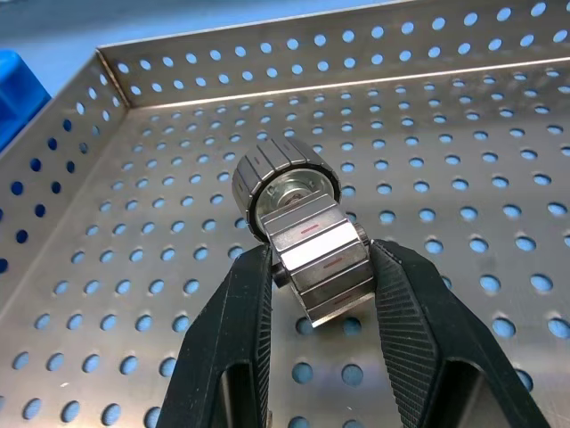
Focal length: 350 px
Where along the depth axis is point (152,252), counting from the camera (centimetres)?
16.0 cm or so.
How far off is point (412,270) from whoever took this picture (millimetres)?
Point (412,270) sits about 78 mm away.
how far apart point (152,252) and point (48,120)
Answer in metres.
Roughly 0.091 m.
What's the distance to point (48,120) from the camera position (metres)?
That's 0.179 m.
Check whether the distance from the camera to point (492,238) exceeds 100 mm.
Yes
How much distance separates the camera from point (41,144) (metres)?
Point (41,144) sits about 0.174 m away.
